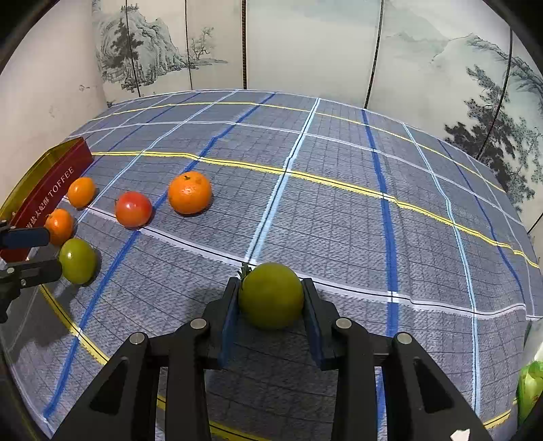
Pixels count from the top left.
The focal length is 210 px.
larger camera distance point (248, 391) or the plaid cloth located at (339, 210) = plaid cloth located at (339, 210)
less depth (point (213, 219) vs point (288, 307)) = point (288, 307)
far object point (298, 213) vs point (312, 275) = point (298, 213)
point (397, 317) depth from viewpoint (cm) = 11.4
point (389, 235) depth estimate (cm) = 15.8
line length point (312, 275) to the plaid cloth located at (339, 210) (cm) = 7.0
